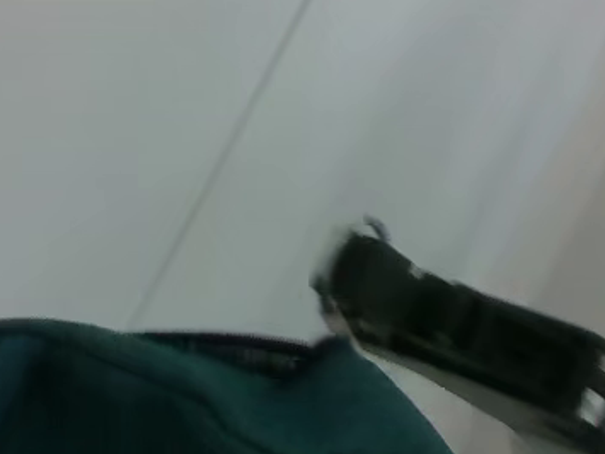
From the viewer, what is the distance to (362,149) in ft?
3.003

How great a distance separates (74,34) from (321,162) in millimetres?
343

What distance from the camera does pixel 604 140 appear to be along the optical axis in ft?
5.643

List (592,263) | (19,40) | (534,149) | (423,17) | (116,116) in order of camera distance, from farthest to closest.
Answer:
1. (592,263)
2. (534,149)
3. (423,17)
4. (116,116)
5. (19,40)

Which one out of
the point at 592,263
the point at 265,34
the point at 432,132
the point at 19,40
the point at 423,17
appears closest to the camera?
the point at 19,40

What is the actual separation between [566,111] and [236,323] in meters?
0.769

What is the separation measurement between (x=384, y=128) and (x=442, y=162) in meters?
0.180

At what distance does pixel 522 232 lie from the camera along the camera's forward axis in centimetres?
152.1

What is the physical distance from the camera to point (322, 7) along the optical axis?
76.0 cm

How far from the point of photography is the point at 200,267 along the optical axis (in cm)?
75.1

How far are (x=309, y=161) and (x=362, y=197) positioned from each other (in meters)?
0.135

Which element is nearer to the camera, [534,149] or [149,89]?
[149,89]

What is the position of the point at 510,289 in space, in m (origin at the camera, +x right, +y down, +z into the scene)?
(0.315, 0.095, 1.600)

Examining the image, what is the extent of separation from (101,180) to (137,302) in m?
0.118

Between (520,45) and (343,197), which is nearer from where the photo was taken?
(343,197)

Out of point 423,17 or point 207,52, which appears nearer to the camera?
point 207,52

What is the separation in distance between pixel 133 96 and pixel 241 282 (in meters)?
0.247

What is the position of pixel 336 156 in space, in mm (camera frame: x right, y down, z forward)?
(28, -59, 877)

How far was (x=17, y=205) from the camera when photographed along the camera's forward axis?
1.826ft

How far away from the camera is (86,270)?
0.632m

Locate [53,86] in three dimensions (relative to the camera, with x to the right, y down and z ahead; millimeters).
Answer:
(-130, -74, 544)

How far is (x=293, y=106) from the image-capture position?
77.9 cm

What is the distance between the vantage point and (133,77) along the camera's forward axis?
0.601m
